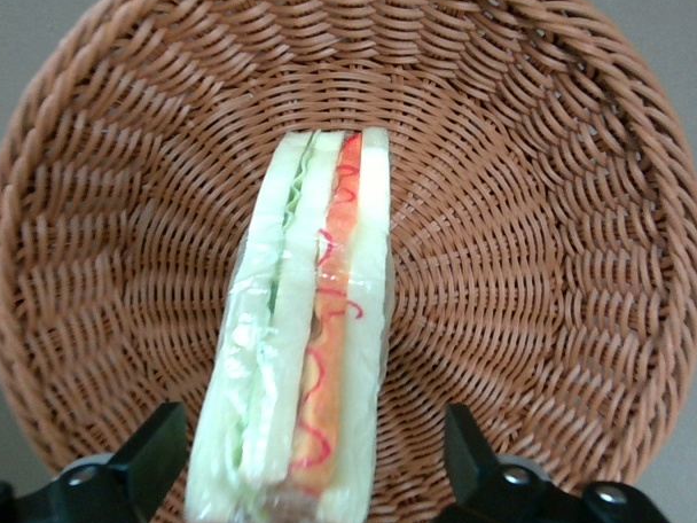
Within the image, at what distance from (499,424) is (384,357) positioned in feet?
0.377

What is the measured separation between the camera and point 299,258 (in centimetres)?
14.5

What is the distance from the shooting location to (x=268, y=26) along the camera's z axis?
186mm

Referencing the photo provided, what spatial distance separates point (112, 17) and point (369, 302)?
13.7cm

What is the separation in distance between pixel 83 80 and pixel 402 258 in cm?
15.3

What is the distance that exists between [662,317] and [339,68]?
17.7 cm

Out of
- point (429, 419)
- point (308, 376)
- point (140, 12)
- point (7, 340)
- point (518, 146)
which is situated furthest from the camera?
point (429, 419)

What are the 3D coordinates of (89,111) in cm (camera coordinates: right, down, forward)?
(-10.3, -6.0, 17.9)

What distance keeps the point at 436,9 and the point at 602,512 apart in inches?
6.94

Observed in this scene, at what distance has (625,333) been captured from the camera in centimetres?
19.5

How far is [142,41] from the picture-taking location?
170mm

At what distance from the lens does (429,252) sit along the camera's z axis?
8.64 inches

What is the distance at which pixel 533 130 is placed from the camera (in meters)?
0.201

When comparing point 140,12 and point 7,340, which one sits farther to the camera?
point 7,340

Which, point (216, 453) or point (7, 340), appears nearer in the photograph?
point (216, 453)

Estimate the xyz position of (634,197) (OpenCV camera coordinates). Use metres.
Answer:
(0.117, -0.026, 0.180)

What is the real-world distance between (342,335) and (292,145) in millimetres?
88

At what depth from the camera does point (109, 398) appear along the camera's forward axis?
0.212m

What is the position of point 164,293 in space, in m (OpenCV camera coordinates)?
(-0.092, 0.016, 0.223)

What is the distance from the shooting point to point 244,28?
0.599 ft

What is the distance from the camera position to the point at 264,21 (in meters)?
0.182

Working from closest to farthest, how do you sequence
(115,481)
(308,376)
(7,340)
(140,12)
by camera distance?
(115,481) → (308,376) → (140,12) → (7,340)

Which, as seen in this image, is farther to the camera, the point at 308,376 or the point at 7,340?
the point at 7,340
